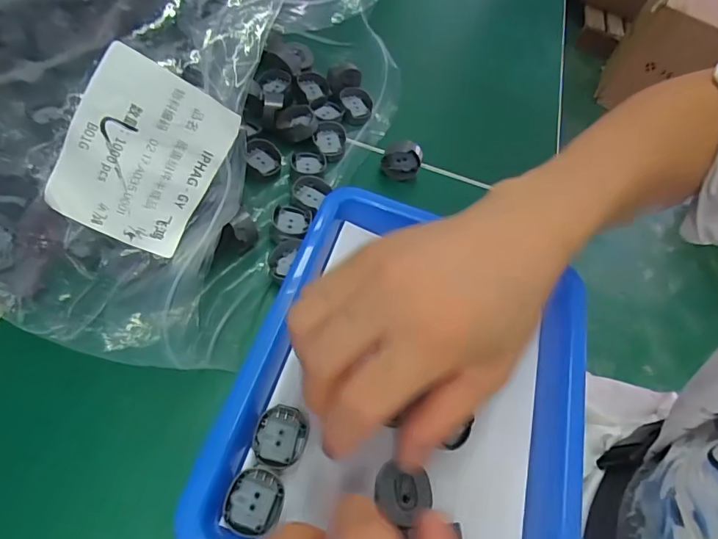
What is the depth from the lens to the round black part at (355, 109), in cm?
36.8
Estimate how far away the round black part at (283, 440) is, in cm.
22.4
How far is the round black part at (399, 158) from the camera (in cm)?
33.7
